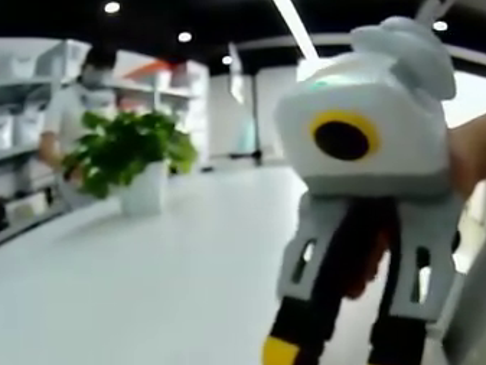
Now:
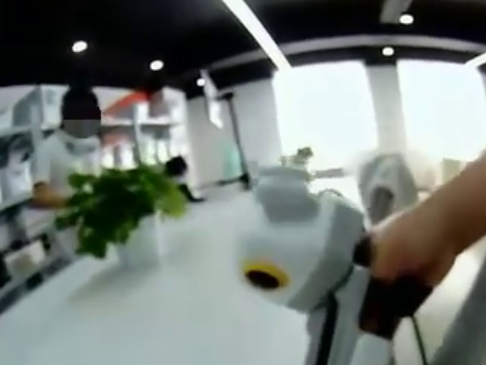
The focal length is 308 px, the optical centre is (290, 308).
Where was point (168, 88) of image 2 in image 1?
[192, 62]
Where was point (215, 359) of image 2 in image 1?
[203, 288]
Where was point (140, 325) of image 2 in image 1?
[130, 257]
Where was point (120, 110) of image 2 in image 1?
[142, 76]
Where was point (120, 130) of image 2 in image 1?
[139, 95]
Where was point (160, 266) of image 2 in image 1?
[163, 215]
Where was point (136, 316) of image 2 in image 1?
[127, 251]
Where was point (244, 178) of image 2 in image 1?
[256, 154]
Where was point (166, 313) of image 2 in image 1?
[159, 249]
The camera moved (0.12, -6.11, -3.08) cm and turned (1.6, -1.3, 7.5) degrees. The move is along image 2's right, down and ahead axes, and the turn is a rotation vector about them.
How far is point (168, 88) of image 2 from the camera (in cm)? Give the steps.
Match in image 1: (192, 62)
Lens distortion: too large to triangulate
Depth by eye ≈ 334.0 cm
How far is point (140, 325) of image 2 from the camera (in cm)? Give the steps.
Match in image 1: (130, 257)
Lens distortion: too large to triangulate
Depth by eye ≈ 45.7 cm
